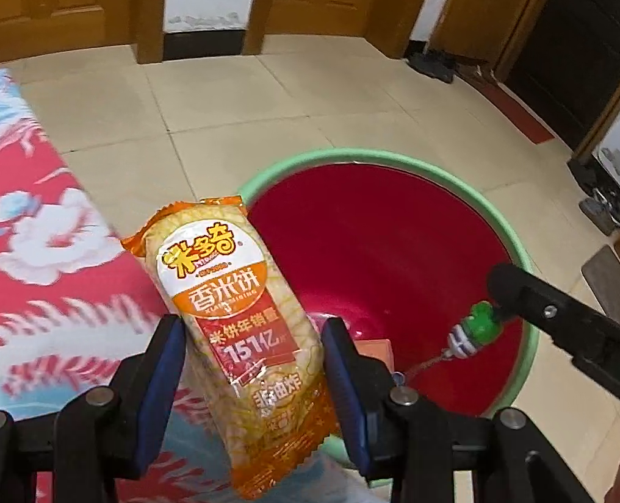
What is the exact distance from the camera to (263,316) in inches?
4.49

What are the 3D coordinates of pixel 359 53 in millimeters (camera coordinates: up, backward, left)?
(1023, -1765, -289)

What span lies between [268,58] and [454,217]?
143.4 cm

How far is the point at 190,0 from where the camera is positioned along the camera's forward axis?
111.2cm

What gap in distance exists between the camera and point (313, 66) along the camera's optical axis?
1.52 metres

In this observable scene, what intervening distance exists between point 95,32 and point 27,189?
149.9cm

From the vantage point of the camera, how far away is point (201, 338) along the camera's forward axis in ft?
0.35

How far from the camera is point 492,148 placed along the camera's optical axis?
62.28 inches

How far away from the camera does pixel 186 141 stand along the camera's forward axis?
3.389 feet

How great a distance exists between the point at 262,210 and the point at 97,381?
0.558ft

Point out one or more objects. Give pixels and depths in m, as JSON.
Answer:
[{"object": "bin", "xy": [384, 253], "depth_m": 0.391}, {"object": "rice cracker packet", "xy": [238, 314], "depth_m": 0.112}]

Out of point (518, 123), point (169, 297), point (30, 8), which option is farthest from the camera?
point (518, 123)

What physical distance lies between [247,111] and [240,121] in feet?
0.20

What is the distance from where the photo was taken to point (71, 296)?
0.15 meters

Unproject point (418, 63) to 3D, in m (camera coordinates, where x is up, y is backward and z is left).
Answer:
(1.011, -1.825, -0.627)

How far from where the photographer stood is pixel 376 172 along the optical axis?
31.5 cm

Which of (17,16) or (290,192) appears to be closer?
(290,192)

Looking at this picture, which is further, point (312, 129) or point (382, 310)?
point (312, 129)
